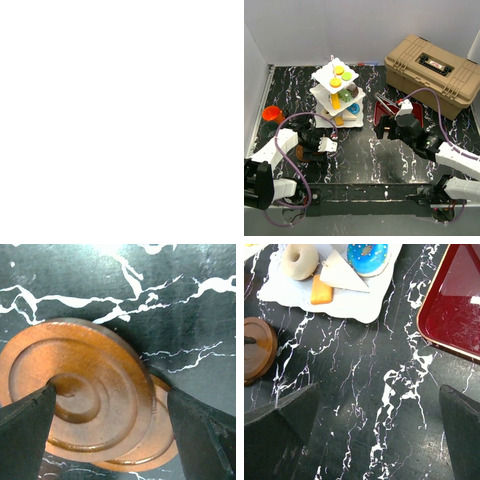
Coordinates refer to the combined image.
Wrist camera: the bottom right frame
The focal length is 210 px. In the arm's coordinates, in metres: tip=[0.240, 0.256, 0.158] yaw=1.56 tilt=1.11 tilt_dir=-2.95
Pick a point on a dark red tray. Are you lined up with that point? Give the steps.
Dark red tray: at (475, 322)
Going straight down, the gripper lands at: (423, 397)
Gap right in the image ≈ 0.072 m
Gap up in the image ≈ 0.091 m
Image right, in the arm's axes = (cos(yaw), sin(yaw)) = (cos(1.56), sin(1.56)) = (0.011, 1.000)
Image up, in the arm's axes = (-sin(yaw), cos(yaw)) = (-1.000, 0.011)
Move = gap right · image right + gap up · image up = 0.072 · (0.011, 1.000) + 0.091 · (-1.000, 0.011) = (-0.090, 0.073) m
New position = tip + move = (0.240, 0.256) + (-0.090, 0.073) = (0.150, 0.329) m
Length of the move = √((-0.090)² + 0.073²) = 0.116 m
Lined up (within 0.02 m)? 0.116 ≥ 0.02, so no
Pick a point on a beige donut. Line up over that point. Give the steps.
Beige donut: at (298, 259)
Going straight down, the gripper lands at: (423, 397)
Gap right in the image ≈ -0.188 m
Gap up in the image ≈ 0.228 m
Image right, in the arm's axes = (cos(yaw), sin(yaw)) = (cos(1.56), sin(1.56)) = (0.011, 1.000)
Image up, in the arm's axes = (-sin(yaw), cos(yaw)) = (-1.000, 0.011)
Move = gap right · image right + gap up · image up = -0.188 · (0.011, 1.000) + 0.228 · (-1.000, 0.011) = (-0.230, -0.185) m
New position = tip + move = (0.240, 0.256) + (-0.230, -0.185) = (0.010, 0.071) m
Length of the move = √((-0.230)² + (-0.185)²) = 0.295 m
Lined up before moving (within 0.02 m)? 0.295 ≥ 0.02, so no
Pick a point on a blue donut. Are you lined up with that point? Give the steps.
Blue donut: at (369, 256)
Going straight down, the gripper lands at: (423, 397)
Gap right in the image ≈ -0.058 m
Gap up in the image ≈ 0.197 m
Image right, in the arm's axes = (cos(yaw), sin(yaw)) = (cos(1.56), sin(1.56)) = (0.011, 1.000)
Image up, in the arm's axes = (-sin(yaw), cos(yaw)) = (-1.000, 0.011)
Move = gap right · image right + gap up · image up = -0.058 · (0.011, 1.000) + 0.197 · (-1.000, 0.011) = (-0.198, -0.056) m
New position = tip + move = (0.240, 0.256) + (-0.198, -0.056) = (0.042, 0.200) m
Length of the move = √((-0.198)² + (-0.056)²) = 0.206 m
Lined up (within 0.02 m)? 0.206 ≥ 0.02, so no
